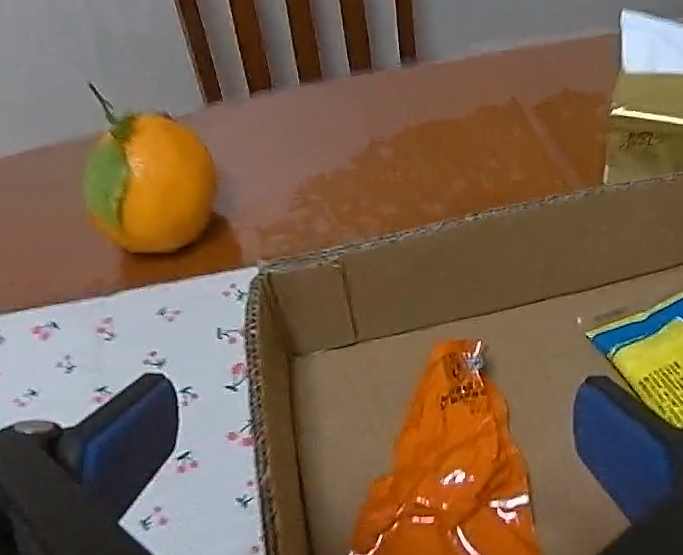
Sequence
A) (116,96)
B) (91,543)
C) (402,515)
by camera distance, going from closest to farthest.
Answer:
(91,543)
(402,515)
(116,96)

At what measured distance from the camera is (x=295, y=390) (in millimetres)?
349

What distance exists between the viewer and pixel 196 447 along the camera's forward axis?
35.0cm

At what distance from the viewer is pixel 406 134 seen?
0.502 m

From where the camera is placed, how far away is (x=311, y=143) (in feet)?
1.663

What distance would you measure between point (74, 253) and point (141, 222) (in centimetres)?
7.7

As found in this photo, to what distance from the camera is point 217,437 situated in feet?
1.157

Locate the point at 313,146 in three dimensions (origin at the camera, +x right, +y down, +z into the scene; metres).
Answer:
(-0.020, -0.090, 0.507)

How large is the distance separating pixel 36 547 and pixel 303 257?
0.258 metres

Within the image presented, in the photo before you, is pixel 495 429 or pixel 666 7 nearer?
pixel 495 429

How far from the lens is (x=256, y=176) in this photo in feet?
1.609

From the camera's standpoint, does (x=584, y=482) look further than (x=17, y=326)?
No

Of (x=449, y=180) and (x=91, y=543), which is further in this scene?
(x=449, y=180)

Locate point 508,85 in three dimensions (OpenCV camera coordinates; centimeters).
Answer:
(12.3, -14.1, 52.7)

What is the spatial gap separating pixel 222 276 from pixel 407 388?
0.457ft

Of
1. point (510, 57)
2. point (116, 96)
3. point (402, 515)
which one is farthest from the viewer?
point (116, 96)

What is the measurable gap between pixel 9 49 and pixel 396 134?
0.924 meters

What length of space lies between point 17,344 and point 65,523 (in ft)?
1.214

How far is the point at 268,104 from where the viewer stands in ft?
1.798

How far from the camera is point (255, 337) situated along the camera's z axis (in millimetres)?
296

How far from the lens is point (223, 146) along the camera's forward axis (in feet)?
1.704

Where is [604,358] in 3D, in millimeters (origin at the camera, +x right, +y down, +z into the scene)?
(124, 40, 339)
